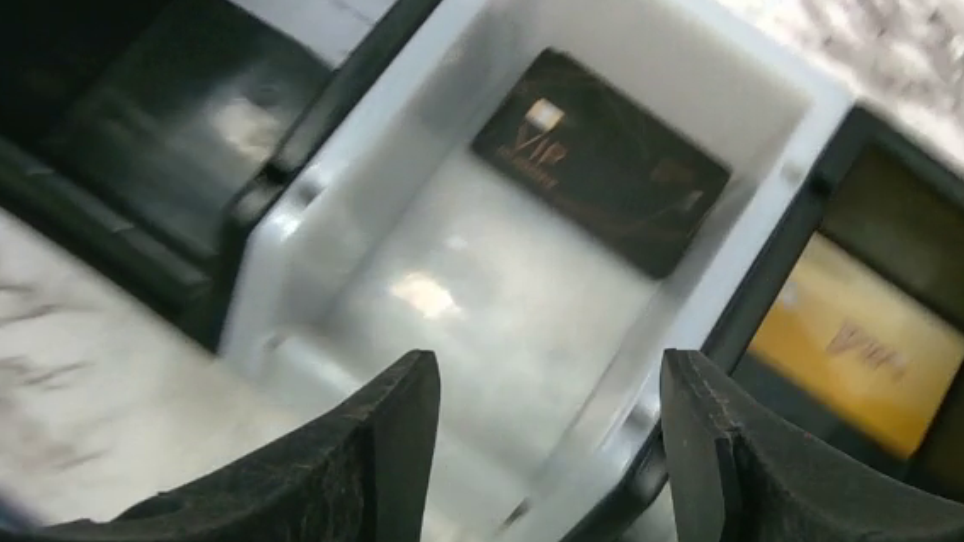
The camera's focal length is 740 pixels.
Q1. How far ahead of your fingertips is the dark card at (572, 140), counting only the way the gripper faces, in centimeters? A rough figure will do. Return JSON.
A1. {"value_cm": 14}

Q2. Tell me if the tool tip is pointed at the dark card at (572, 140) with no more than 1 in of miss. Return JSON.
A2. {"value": false}

